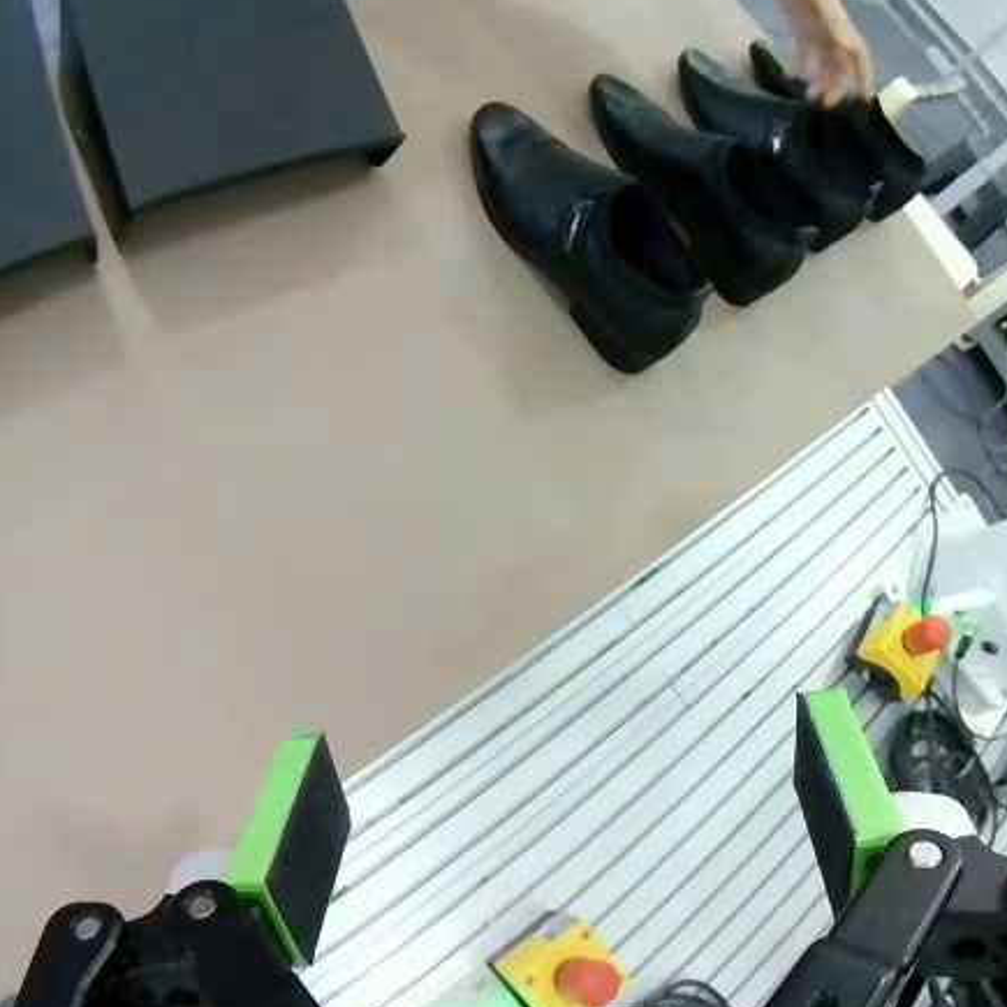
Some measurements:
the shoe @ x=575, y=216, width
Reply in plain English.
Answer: The shoe @ x=575, y=216: about 0.103 metres.
